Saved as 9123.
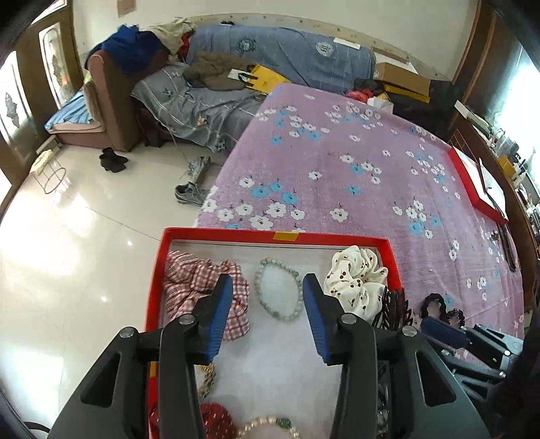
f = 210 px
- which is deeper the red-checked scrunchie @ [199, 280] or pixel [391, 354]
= red-checked scrunchie @ [199, 280]
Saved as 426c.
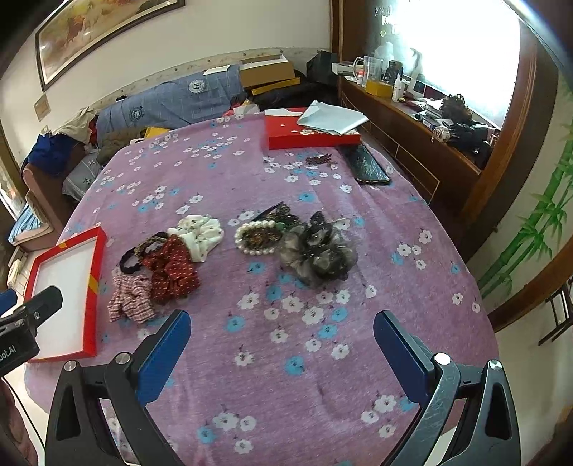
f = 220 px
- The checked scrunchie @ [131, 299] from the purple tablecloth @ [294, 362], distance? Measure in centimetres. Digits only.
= 22.8
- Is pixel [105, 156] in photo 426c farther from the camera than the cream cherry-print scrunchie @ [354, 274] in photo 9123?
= yep
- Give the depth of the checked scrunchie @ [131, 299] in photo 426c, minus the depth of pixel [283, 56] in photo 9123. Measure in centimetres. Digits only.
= -87.6
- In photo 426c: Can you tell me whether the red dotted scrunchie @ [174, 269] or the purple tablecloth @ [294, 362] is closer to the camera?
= purple tablecloth
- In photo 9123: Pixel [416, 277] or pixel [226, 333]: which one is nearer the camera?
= pixel [226, 333]
